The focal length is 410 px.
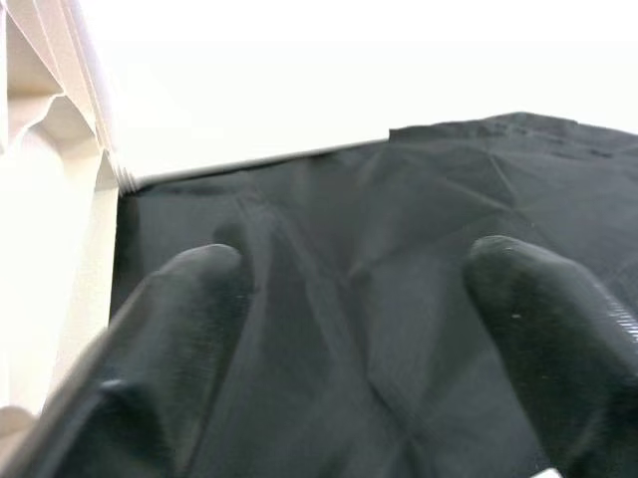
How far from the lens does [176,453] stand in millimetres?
63

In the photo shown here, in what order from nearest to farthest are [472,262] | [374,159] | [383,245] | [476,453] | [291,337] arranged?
[472,262] < [476,453] < [291,337] < [383,245] < [374,159]

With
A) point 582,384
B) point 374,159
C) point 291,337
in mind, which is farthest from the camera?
point 374,159

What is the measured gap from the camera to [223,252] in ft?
0.297

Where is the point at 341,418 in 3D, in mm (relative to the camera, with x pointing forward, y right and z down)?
(197, 9, 89)

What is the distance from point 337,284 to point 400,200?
0.150m

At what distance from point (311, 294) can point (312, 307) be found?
0.56 inches

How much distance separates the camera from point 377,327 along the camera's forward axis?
0.251m

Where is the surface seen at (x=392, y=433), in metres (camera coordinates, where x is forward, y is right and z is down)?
(0.189, 0.032, 0.093)

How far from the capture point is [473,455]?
17.8 cm

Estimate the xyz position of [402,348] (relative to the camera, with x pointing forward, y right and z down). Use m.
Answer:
(0.235, 0.046, 0.065)

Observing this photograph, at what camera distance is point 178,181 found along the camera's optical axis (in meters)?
0.465

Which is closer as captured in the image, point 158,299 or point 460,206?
point 158,299

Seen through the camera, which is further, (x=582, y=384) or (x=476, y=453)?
(x=476, y=453)

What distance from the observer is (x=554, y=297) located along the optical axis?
6.9 cm

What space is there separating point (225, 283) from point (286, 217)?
310 millimetres

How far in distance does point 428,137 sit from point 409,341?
40.2 cm

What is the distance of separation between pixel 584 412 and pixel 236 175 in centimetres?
45.2

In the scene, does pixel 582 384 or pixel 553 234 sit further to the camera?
pixel 553 234

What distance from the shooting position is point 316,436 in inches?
7.44

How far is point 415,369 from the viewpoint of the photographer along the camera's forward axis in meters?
0.221

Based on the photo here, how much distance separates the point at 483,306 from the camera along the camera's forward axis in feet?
0.291

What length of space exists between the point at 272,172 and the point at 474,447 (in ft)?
1.216
